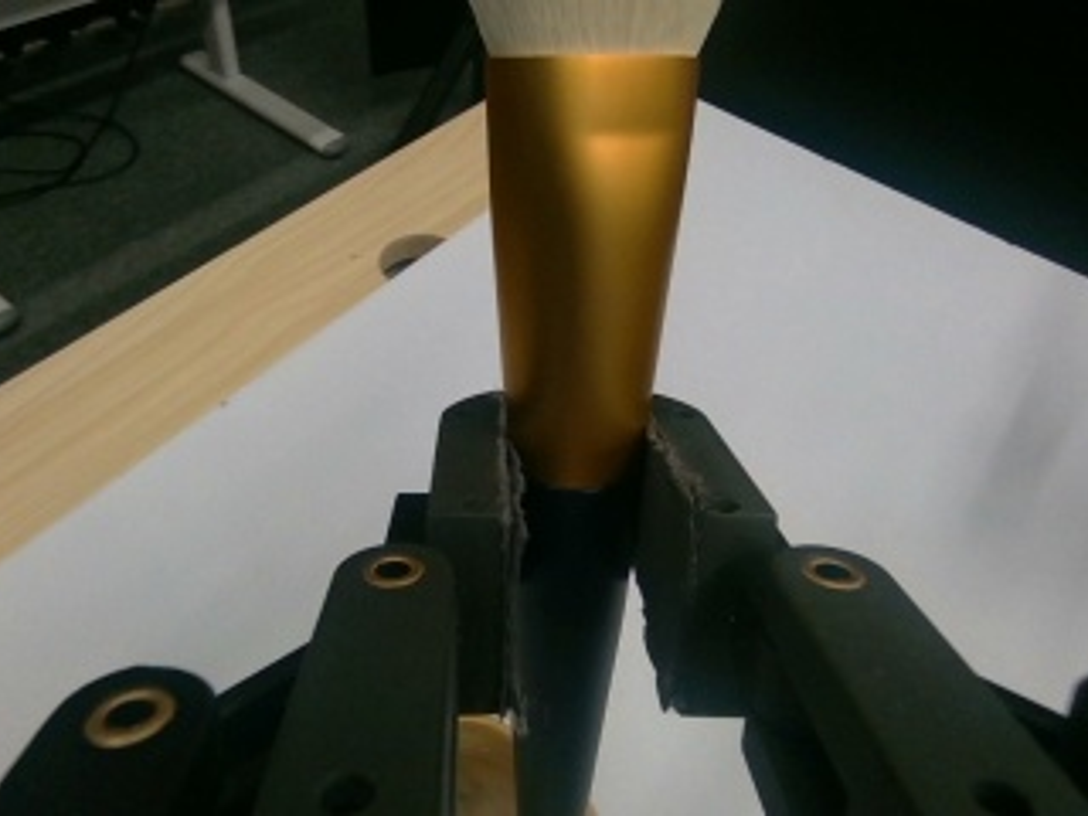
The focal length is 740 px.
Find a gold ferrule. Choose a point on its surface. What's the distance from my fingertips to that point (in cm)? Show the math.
Where the fingertips would meet: pixel (566, 457), depth ≈ 11.4 cm
Gold ferrule: pixel (589, 110), depth ≈ 7.4 cm
Forward = object depth − fingertip depth = 7.4 − 11.4 = -4.0 cm
Right of the fingertips ≈ -0.1 cm
Down from the fingertips ≈ -3.7 cm
Distance = √(forward² + right² + down²) = √((-4.0)² + (-0.1)² + (-3.7)²) = 5.4 cm
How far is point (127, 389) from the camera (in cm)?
34.1
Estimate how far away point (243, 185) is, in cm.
140.2
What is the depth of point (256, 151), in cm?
146.9
